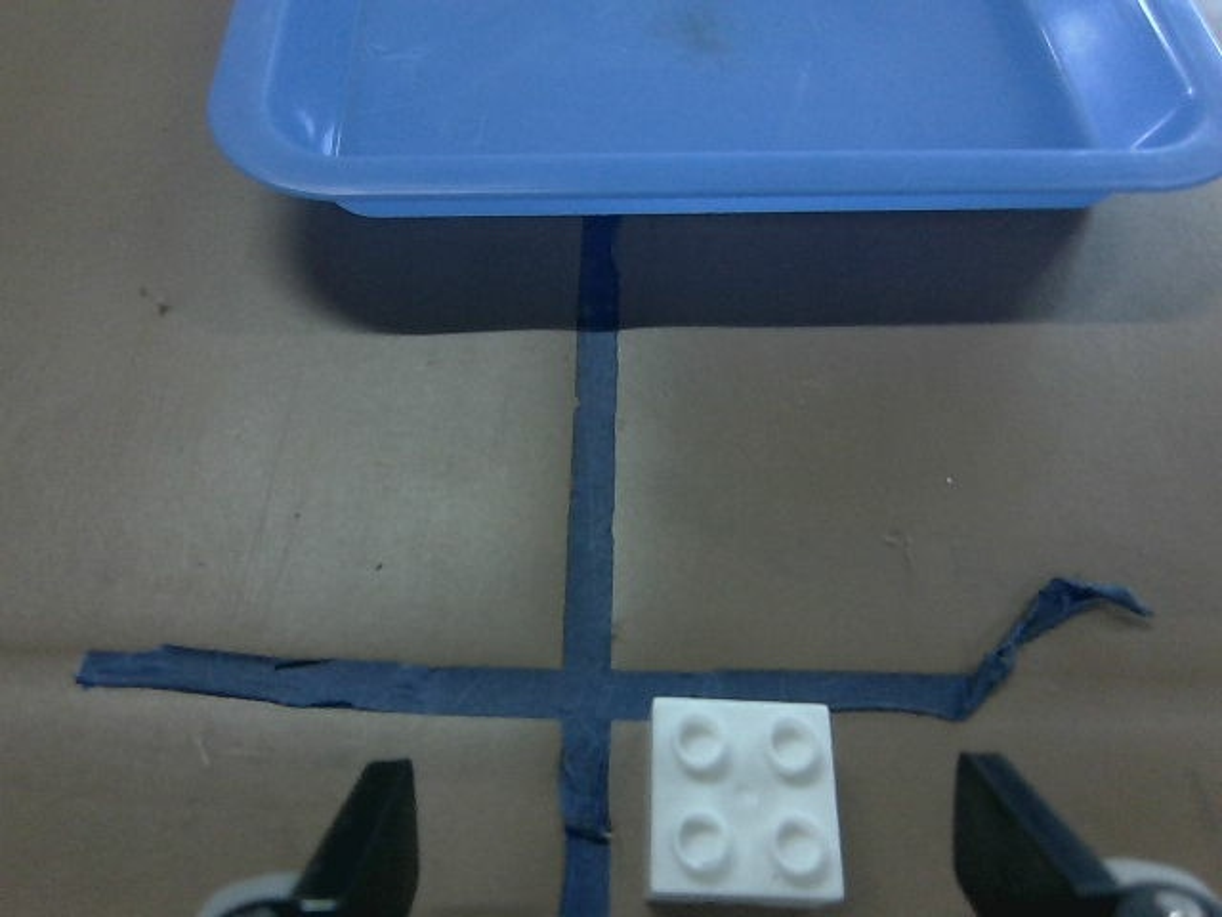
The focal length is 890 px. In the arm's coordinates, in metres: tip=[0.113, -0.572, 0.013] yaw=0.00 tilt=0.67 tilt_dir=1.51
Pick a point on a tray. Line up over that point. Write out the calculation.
Tray: pixel (375, 106)
Going straight down, the gripper lands at: (680, 778)
Offset right in the image ≈ -0.080 m
Offset up in the image ≈ 0.192 m
Image right, in the arm's axes = (cos(yaw), sin(yaw)) = (cos(0.00), sin(0.00)) = (1.000, 0.000)
Image up, in the arm's axes = (-sin(yaw), cos(yaw)) = (0.000, 1.000)
Move = offset right · image right + offset up · image up = -0.080 · (1.000, 0.000) + 0.192 · (0.000, 1.000) = (-0.080, 0.192) m
New position = tip + move = (0.113, -0.572) + (-0.080, 0.192) = (0.033, -0.380) m
Length of the move = √((-0.080)² + 0.192²) = 0.208 m
Lined up before moving (within 0.02 m)? 0.208 ≥ 0.02, so no
